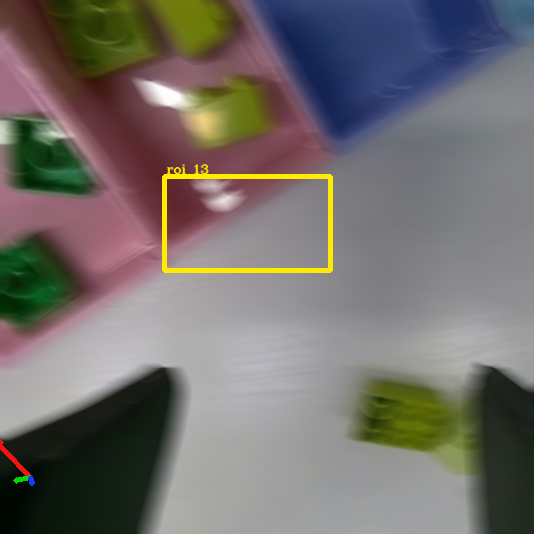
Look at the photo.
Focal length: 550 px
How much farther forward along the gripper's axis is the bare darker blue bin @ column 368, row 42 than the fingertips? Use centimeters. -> 17.6 centimeters
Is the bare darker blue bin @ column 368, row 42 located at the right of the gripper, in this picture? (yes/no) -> yes
